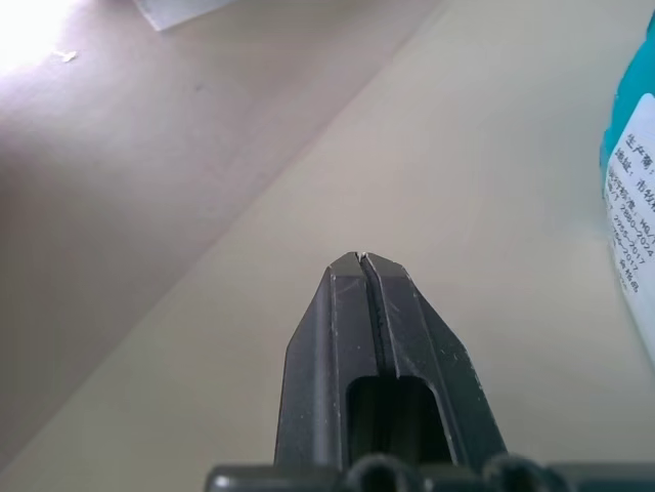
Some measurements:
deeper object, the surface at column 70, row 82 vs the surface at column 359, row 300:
the surface at column 70, row 82
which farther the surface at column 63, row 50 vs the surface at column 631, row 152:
the surface at column 63, row 50
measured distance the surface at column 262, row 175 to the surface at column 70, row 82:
0.151 m
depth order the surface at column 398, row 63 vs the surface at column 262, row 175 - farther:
the surface at column 398, row 63
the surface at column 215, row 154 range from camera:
0.161 m
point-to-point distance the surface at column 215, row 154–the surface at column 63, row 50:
0.160 m
